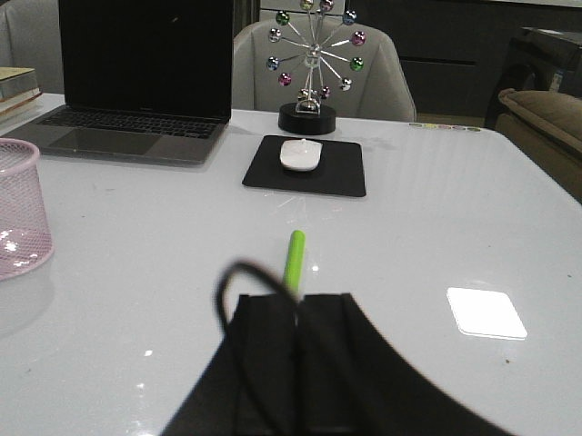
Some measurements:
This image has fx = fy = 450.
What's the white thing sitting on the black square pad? A computer mouse
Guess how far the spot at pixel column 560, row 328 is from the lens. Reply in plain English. About 37.8 cm.
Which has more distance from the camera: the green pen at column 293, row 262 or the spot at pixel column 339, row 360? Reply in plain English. That would be the green pen at column 293, row 262.
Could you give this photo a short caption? A tidy white desk with assorted items
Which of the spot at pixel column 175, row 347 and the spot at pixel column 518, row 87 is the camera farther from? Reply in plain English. I think the spot at pixel column 518, row 87.
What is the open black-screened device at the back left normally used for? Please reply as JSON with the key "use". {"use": "computing tasks such as typing, browsing and watching videos"}
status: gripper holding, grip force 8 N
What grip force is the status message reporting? 8 N
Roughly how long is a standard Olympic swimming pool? 50 metres
